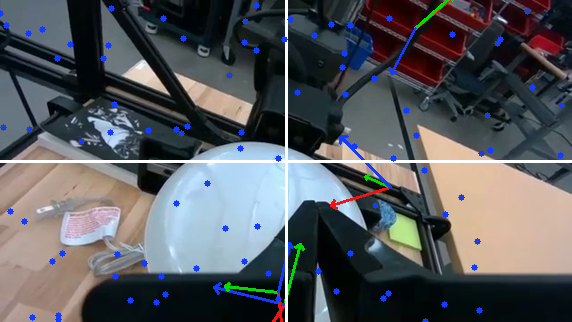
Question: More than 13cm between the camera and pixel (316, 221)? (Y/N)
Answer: N

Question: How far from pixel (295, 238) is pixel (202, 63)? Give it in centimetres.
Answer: ~220.4cm

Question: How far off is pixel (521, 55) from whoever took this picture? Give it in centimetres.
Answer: 297.6cm or so.

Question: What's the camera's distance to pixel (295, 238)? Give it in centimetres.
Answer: About 7.2cm.

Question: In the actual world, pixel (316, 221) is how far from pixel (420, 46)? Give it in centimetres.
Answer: ~304.5cm

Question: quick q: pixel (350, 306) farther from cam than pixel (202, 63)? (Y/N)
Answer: N

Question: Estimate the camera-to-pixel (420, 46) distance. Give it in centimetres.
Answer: The camera is 265.7cm from pixel (420, 46).

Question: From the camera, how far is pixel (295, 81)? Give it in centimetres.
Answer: 25.4cm.

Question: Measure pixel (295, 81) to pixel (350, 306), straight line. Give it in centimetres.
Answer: They're about 21.6cm apart.

